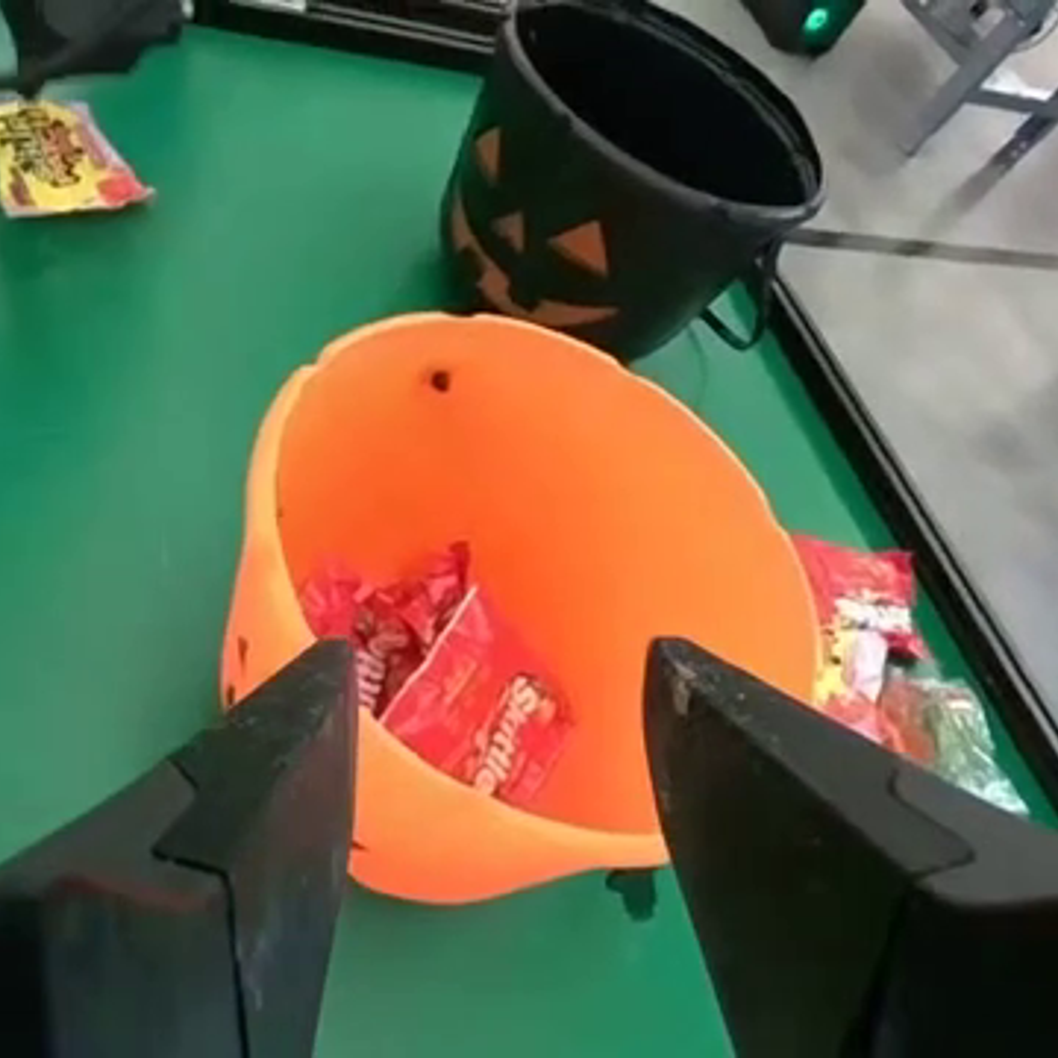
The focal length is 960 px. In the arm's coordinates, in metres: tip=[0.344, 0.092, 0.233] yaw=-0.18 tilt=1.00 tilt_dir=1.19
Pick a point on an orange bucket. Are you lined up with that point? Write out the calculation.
Orange bucket: pixel (498, 580)
Where the gripper would land if lowered vertically: (217, 1007)
Error right in the picture ≈ 0.087 m
Error up in the picture ≈ 0.154 m
Picture right, in the arm's axes = (cos(yaw), sin(yaw)) = (cos(-0.18), sin(-0.18)) = (0.984, -0.179)
Picture up, in the arm's axes = (-sin(yaw), cos(yaw)) = (0.179, 0.984)
Move = error right × picture right + error up × picture up = 0.087 × (0.984, -0.179) + 0.154 × (0.179, 0.984) = (0.113, 0.136) m
New position = tip + move = (0.344, 0.092) + (0.113, 0.136) = (0.457, 0.228) m
Length of the move = √(0.113² + 0.136²) = 0.177 m
Lined up (within 0.02 m)? 0.177 ≥ 0.02, so no
